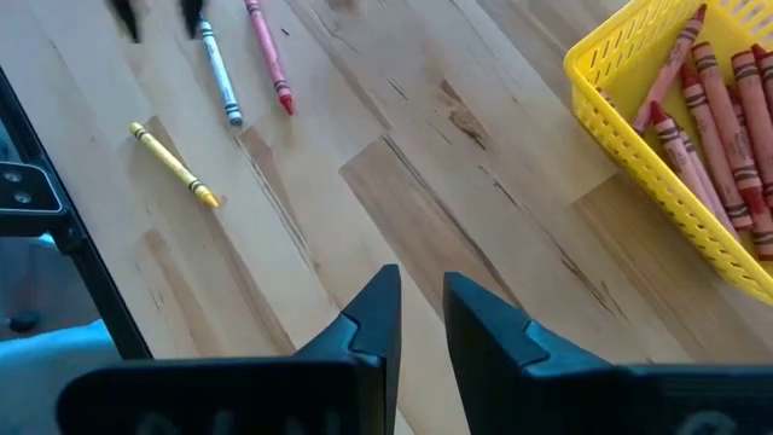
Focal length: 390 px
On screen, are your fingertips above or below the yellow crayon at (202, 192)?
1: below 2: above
1
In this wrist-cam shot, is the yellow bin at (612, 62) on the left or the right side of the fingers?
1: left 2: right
2
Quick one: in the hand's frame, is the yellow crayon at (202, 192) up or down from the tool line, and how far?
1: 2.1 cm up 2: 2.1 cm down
2
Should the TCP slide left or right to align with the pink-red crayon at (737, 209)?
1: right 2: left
1
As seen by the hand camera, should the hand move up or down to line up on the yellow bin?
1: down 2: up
2
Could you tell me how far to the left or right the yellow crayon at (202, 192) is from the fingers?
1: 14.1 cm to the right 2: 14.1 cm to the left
2
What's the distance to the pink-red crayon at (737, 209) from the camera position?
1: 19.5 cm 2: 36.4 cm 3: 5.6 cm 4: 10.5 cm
1
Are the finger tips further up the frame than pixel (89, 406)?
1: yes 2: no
1
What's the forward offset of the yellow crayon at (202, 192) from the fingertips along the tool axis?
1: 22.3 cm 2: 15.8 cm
2
